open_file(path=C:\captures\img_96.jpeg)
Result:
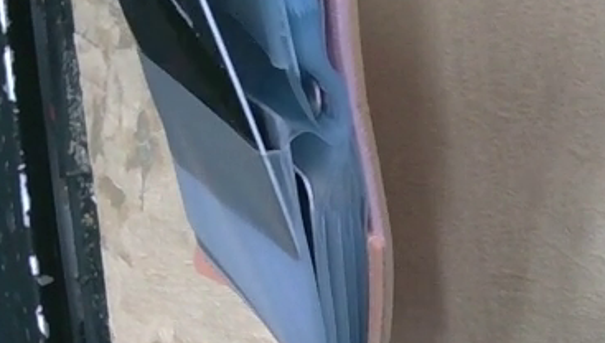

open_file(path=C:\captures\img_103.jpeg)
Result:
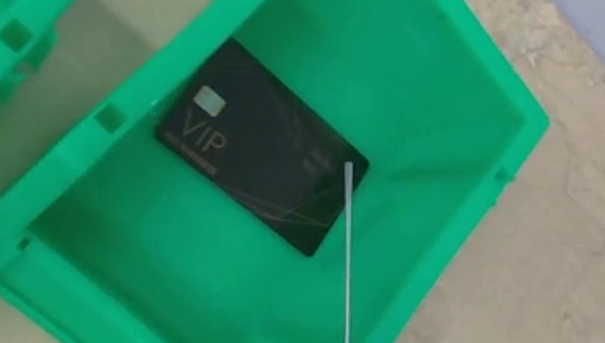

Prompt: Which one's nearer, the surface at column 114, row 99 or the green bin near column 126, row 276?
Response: surface at column 114, row 99

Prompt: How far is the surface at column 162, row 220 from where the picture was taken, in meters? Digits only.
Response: 0.290

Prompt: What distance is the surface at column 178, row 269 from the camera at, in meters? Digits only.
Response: 0.292

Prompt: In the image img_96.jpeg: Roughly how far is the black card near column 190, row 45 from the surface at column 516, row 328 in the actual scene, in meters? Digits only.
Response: 0.093

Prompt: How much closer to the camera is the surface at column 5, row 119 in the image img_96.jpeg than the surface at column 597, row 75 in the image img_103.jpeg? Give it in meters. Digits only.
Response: 0.132

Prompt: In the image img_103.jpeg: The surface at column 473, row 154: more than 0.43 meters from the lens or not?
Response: No.

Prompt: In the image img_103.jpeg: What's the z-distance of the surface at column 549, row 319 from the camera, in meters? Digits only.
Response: 0.382

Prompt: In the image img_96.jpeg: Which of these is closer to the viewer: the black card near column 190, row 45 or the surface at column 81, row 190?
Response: black card near column 190, row 45

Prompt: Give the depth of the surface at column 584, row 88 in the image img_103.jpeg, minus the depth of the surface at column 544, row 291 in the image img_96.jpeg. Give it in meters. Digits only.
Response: 0.252

